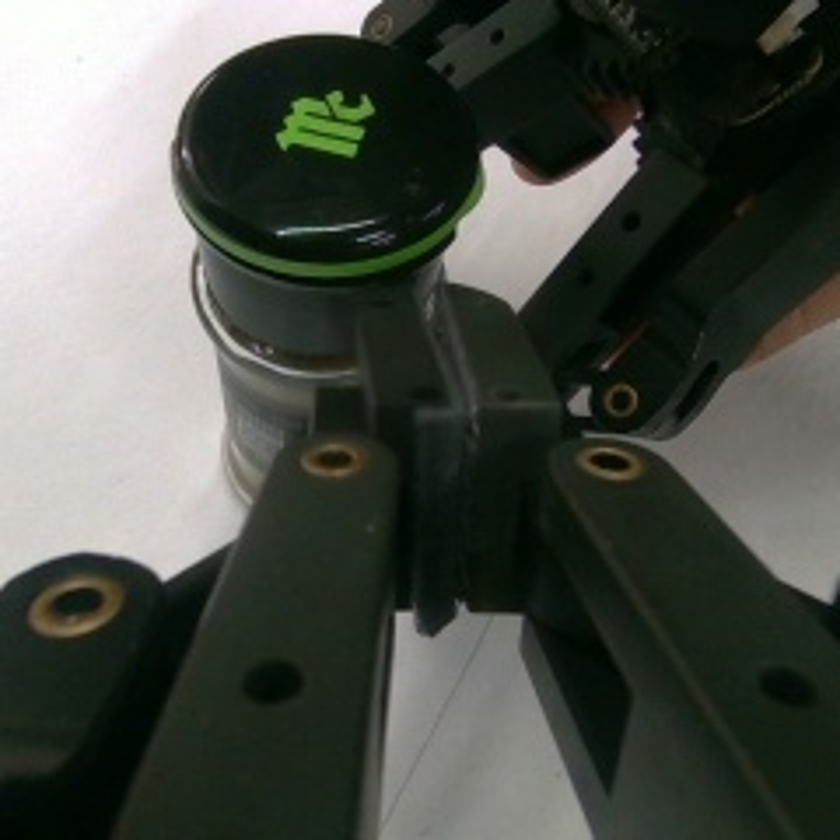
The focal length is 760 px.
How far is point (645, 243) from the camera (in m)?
0.11
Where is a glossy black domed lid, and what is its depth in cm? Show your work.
Position in the image: (323, 148)
Opposite edges: (176, 157), (477, 157)
Size in pixels = 477 - 176 = 301 px
Real size: about 3.9 cm
Distance = focal length * real size / size in pixels = 760 * 3.9 / 301 = 9.8 cm
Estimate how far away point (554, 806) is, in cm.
16.6
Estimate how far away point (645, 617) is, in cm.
6.1
